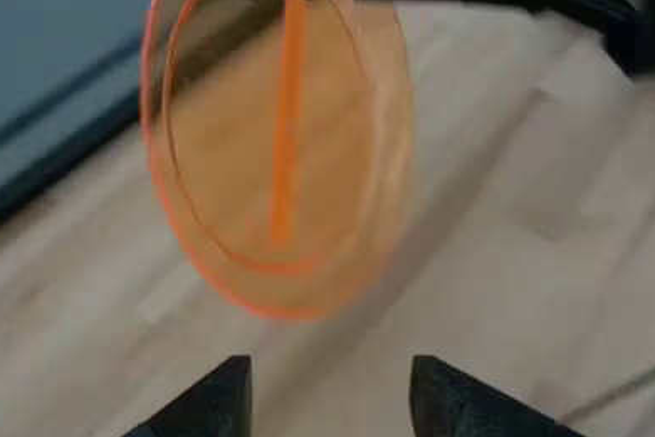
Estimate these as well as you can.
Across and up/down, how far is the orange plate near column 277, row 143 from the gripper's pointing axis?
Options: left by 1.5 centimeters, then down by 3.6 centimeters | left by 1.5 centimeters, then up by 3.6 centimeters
left by 1.5 centimeters, then up by 3.6 centimeters
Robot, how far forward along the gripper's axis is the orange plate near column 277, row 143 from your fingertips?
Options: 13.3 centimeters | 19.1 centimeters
13.3 centimeters
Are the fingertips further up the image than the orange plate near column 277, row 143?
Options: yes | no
no
